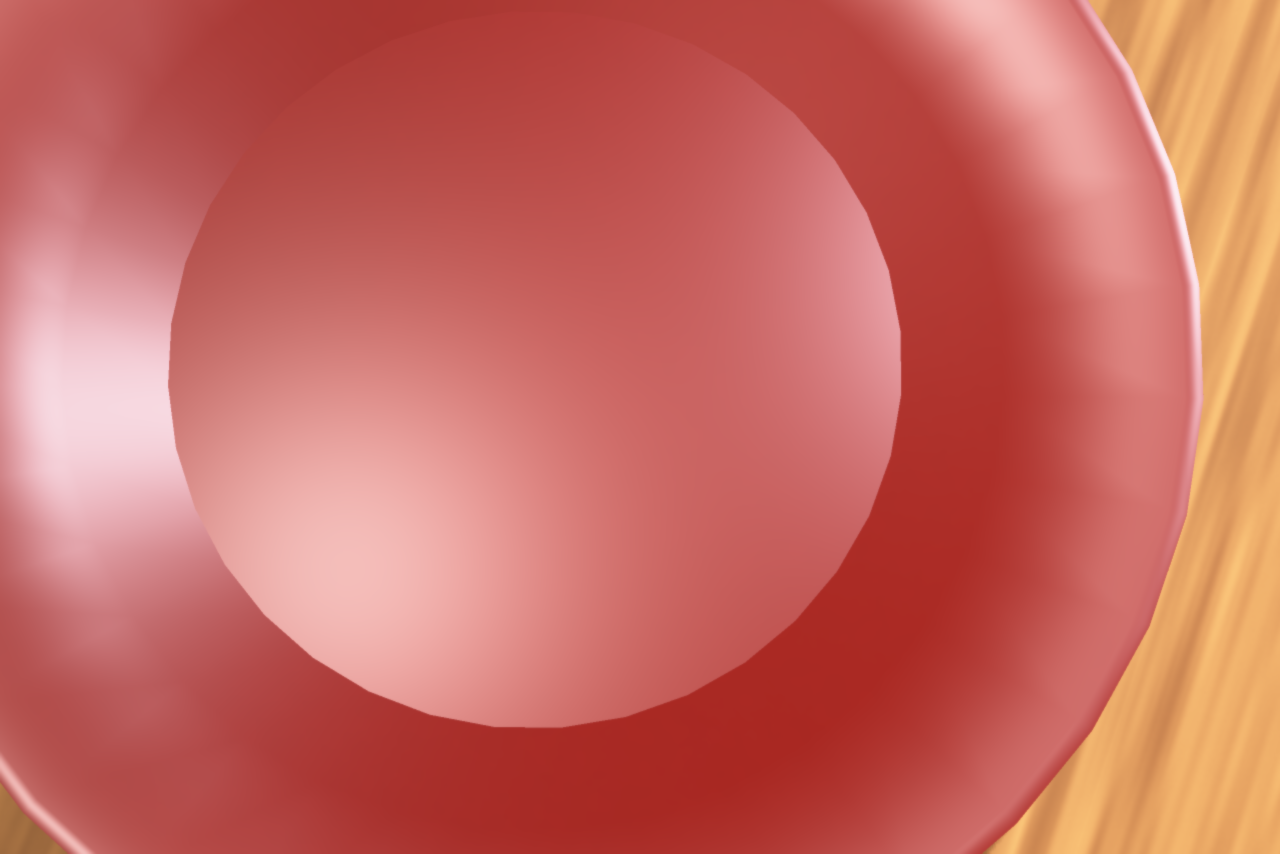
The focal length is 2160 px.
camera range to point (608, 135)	14.9 inches.
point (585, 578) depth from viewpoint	14.3 inches.
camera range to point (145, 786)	13.6 inches.
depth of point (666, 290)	14.7 inches.
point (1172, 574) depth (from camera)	14.5 inches.
